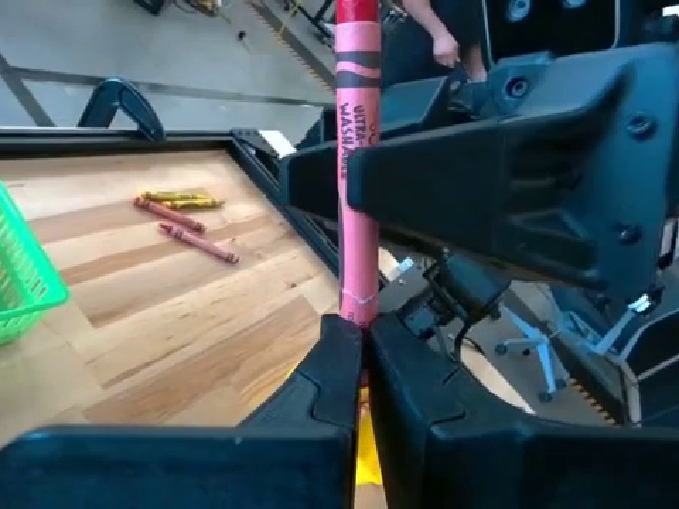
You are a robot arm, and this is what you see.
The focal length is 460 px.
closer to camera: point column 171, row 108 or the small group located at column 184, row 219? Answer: small group located at column 184, row 219
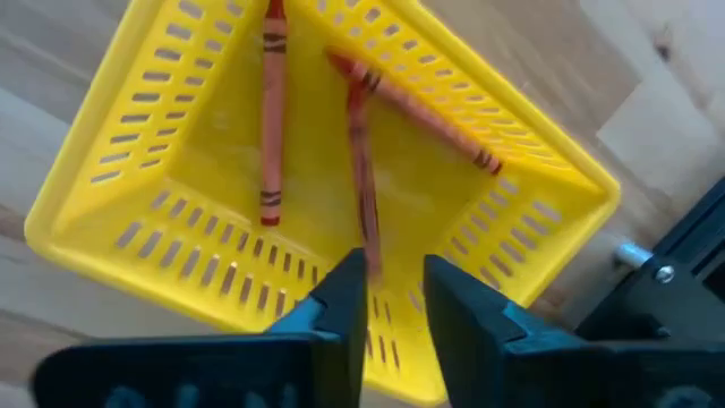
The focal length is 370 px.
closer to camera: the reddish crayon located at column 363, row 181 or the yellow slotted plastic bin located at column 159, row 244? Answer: yellow slotted plastic bin
